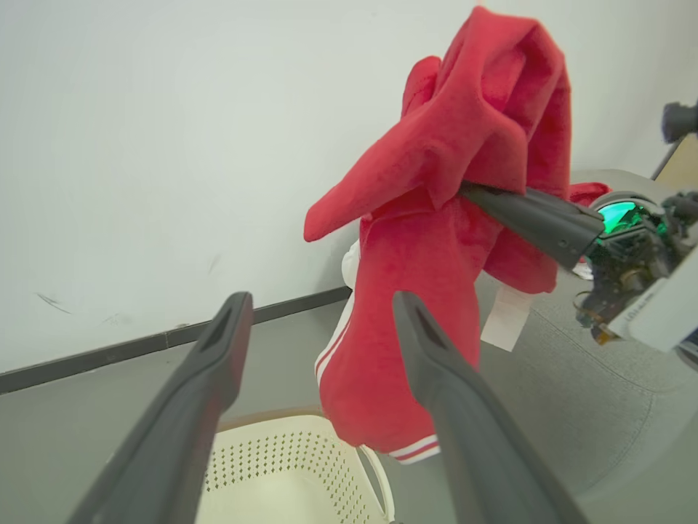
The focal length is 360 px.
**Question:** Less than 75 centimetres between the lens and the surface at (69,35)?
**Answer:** yep

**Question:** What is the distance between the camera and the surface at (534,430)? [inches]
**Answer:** The depth is 19.3 inches.

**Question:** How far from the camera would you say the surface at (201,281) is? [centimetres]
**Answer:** 65.2 centimetres, roughly.

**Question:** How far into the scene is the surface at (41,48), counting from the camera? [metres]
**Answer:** 0.336 metres from the camera.

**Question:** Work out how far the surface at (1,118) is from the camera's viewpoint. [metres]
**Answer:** Maybe 0.352 metres.

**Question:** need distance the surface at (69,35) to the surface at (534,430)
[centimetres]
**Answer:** Just about 73.7 centimetres.

